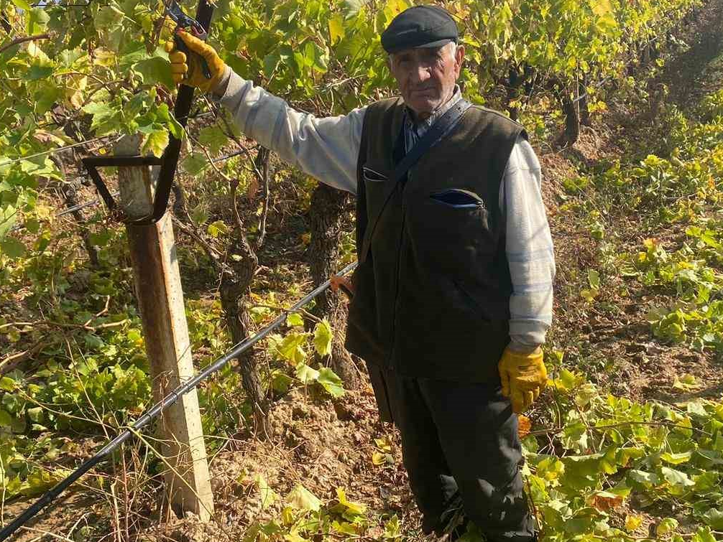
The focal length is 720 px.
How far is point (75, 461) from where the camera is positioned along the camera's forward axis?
3372mm

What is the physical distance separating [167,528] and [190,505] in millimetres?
104

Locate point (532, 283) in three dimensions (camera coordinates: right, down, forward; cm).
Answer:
(48, 4, 197)

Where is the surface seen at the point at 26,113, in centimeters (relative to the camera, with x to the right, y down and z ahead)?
(-87, -41, 193)

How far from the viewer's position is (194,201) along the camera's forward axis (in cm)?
554

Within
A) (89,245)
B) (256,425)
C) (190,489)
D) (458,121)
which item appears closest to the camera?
(458,121)

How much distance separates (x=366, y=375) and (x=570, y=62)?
4.33 meters

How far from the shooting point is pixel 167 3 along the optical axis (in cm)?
209

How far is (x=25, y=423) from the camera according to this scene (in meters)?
3.70

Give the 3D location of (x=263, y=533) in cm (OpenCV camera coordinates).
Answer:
(-31, 85, 243)

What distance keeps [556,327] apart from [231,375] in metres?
2.05

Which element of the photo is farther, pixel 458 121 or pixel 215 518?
pixel 215 518

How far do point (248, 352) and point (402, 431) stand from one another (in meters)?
0.96

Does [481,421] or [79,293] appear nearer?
[481,421]

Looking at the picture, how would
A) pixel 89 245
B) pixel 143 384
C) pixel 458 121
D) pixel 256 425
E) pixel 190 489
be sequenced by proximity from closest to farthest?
pixel 458 121, pixel 190 489, pixel 256 425, pixel 143 384, pixel 89 245

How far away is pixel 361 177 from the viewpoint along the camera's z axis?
7.38ft

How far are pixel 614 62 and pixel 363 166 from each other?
28.0 feet

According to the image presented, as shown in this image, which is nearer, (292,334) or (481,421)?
(481,421)

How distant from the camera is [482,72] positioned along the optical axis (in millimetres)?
5821

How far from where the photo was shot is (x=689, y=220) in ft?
19.4

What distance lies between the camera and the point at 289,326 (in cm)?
348

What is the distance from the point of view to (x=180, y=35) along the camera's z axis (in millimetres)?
2016

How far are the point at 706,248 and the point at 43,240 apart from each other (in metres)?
4.48
